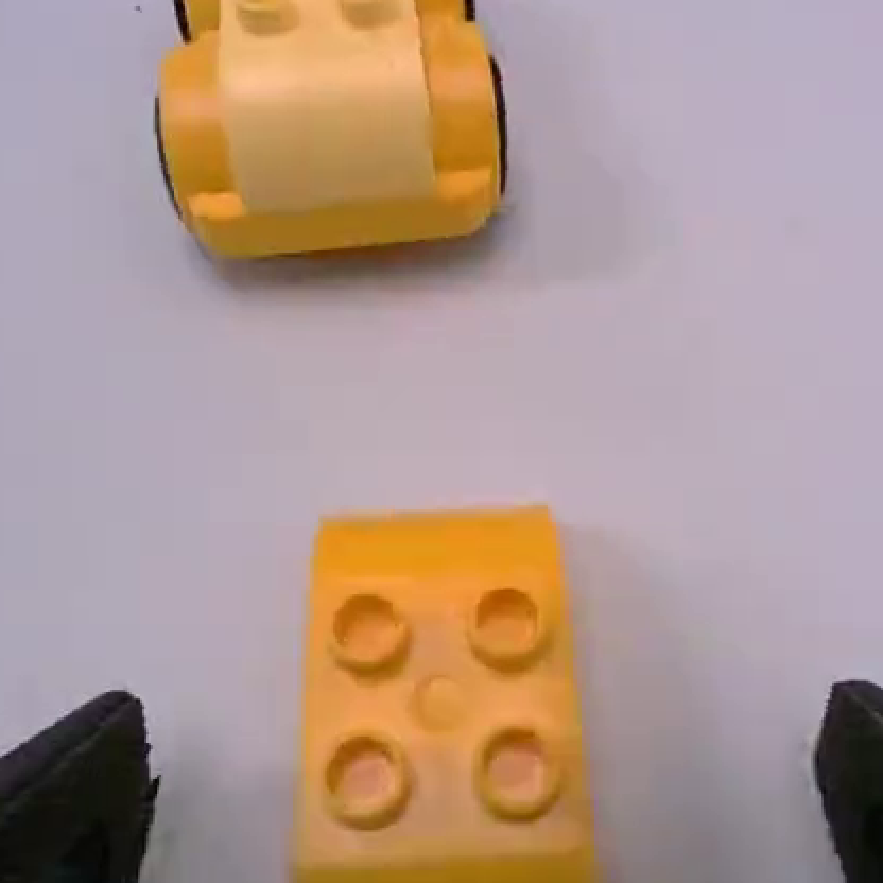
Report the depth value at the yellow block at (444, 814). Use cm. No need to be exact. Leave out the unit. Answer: 9
